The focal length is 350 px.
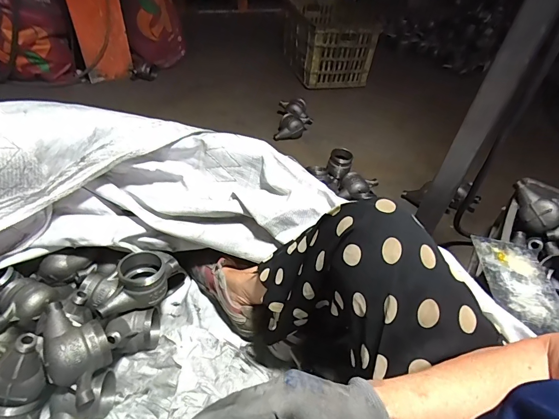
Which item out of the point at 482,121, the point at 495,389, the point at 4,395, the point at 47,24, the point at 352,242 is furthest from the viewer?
the point at 47,24

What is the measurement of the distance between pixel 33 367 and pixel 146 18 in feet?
4.524

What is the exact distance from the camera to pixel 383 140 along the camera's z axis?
154.3 cm

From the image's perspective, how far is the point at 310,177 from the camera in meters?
0.687

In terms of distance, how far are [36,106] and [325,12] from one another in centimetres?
139.6

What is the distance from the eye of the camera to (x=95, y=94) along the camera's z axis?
1584mm

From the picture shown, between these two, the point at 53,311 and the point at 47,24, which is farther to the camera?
the point at 47,24

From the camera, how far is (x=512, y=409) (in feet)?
0.762

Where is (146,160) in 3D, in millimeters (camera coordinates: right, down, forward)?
(-278, -103, 741)

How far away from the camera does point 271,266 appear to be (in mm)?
591

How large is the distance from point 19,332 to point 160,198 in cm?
35.1

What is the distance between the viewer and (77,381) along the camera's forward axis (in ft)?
1.796

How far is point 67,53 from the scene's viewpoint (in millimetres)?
1531

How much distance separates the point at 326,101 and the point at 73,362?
1353 millimetres

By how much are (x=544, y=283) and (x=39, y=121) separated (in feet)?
3.119

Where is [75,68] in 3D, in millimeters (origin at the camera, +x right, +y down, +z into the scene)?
(-902, -622, 1567)

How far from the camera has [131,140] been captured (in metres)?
0.690

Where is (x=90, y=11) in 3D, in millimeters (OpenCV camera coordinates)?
(-739, -775, 1391)

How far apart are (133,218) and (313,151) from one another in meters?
0.875

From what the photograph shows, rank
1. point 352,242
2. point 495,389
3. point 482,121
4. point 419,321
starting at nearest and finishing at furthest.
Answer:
point 495,389 < point 419,321 < point 352,242 < point 482,121

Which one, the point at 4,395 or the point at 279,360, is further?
the point at 279,360

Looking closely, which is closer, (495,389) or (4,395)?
(495,389)

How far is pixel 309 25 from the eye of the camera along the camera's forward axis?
1.423 meters
